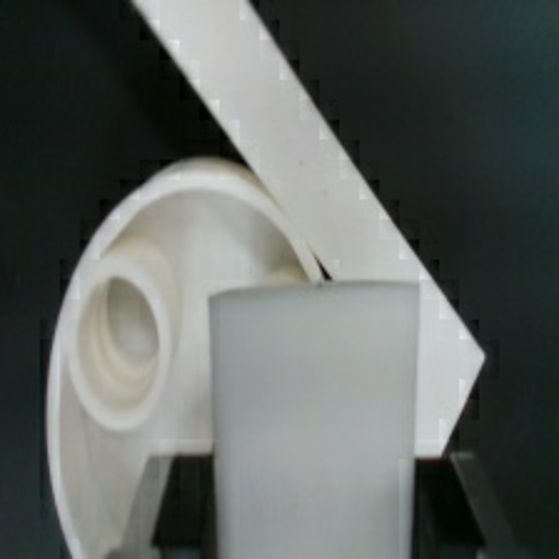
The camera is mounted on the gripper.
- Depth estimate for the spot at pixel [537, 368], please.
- The spot at pixel [537, 368] sits about 17.7 centimeters away.
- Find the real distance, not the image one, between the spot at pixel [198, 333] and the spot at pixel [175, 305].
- That's roughly 1.2 centimeters.
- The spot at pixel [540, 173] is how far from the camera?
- Depth: 16.5 centimeters.
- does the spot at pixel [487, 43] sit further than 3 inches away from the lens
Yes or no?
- Yes.
